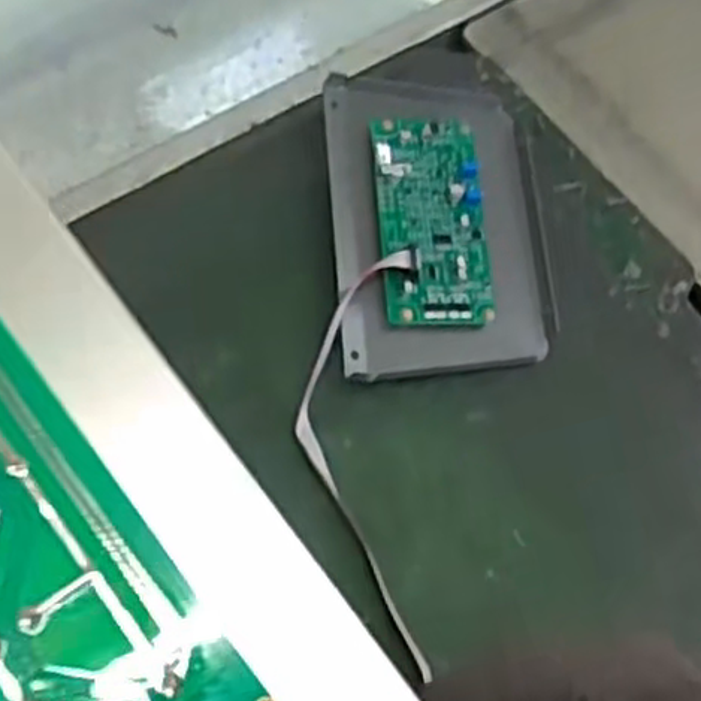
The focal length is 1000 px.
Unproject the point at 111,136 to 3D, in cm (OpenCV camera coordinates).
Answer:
(-16.3, -14.6, 68.7)

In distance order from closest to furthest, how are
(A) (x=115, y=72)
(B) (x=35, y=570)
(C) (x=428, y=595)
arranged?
1. (B) (x=35, y=570)
2. (C) (x=428, y=595)
3. (A) (x=115, y=72)

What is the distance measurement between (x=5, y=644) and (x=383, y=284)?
15.25 inches

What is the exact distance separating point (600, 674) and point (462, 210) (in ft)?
1.22

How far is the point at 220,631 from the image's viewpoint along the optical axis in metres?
0.24

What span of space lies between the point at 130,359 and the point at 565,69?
55.5 centimetres

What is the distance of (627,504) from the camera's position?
0.57 meters

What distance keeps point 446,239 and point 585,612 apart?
0.752 ft

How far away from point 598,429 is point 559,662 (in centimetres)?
29.9

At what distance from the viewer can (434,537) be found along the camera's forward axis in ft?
1.83

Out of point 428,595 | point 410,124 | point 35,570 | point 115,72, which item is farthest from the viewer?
point 115,72

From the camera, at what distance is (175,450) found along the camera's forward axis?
0.26 metres

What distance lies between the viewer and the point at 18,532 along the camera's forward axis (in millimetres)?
240

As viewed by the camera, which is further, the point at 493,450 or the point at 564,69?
the point at 564,69

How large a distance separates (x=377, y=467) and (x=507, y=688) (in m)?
0.27

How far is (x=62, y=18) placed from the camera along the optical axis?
2.412ft

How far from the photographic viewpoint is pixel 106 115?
695mm

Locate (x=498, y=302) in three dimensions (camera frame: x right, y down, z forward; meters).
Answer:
(0.091, -0.029, 0.610)

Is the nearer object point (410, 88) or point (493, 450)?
point (493, 450)

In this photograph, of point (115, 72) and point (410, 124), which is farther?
point (115, 72)

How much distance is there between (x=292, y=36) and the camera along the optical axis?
2.408 ft

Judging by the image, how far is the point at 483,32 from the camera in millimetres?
738

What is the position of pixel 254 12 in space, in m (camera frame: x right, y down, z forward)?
(-0.071, -0.252, 0.746)
